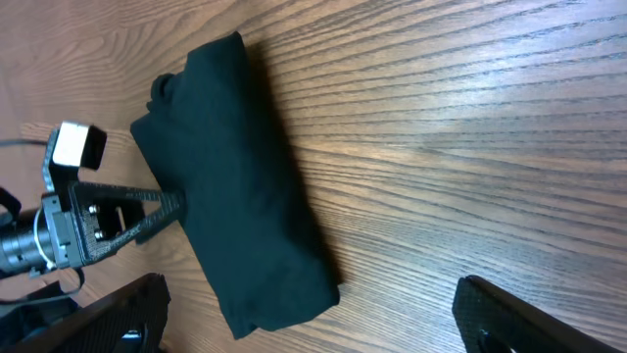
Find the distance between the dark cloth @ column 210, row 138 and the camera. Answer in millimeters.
260 mm.
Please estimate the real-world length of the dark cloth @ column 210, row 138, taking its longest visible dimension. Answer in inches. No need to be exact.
Roughly 9 in.
